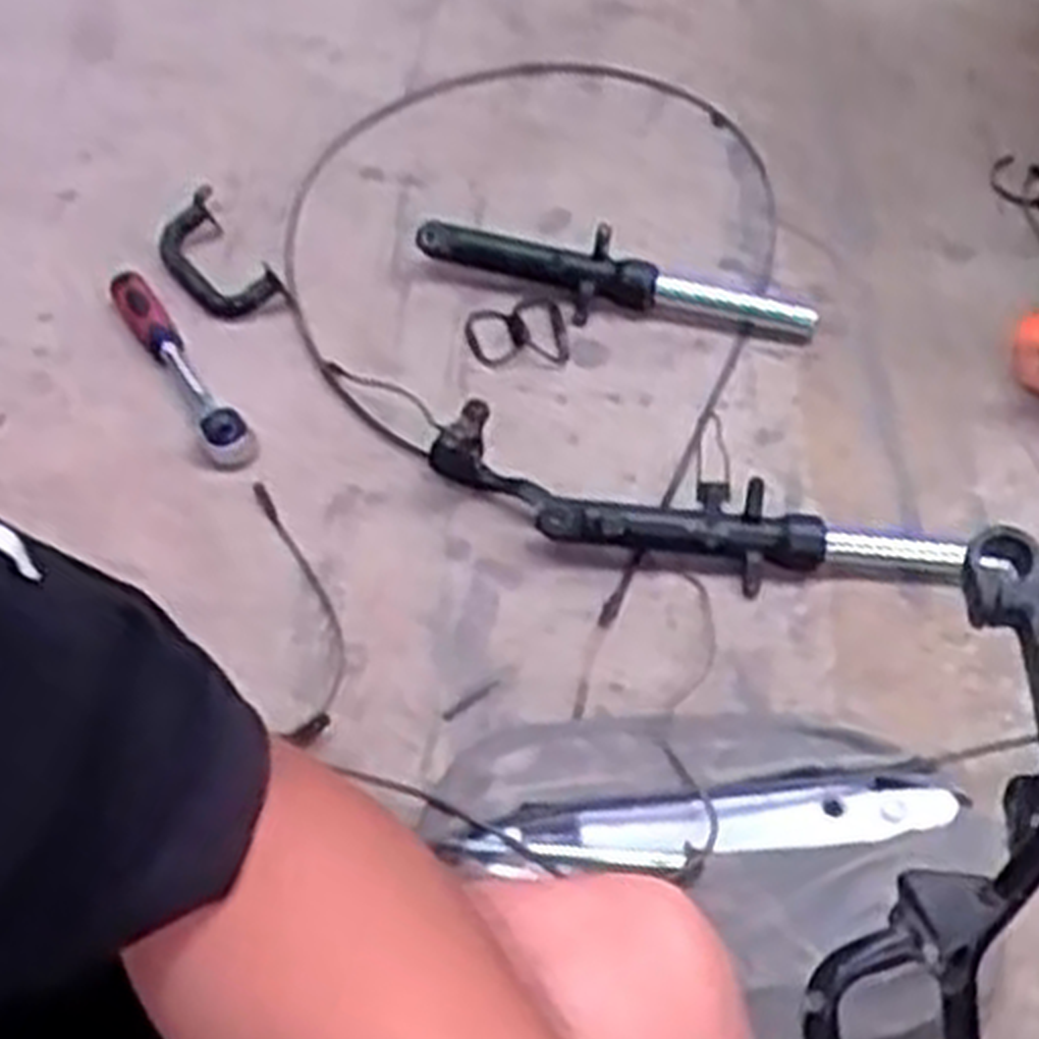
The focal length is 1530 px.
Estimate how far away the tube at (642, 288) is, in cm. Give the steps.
Edge pixels: (415, 238), (813, 309)
True size parallel to the image plane ≈ 34.8 cm
Size in the image = √((813 - 415)² + (309 - 238)²) = 404 px
Depth = focal length × true size / size in the image = 1530 × 34.8 / 404 = 131.8 cm
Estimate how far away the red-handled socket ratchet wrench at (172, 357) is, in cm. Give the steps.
Edge pixels: (112, 278), (246, 467)
True size parallel to the image plane ≈ 18.8 cm
Size in the image = √((246 - 112)² + (467 - 278)²) = 232 px
Depth = focal length × true size / size in the image = 1530 × 18.8 / 232 = 124.0 cm
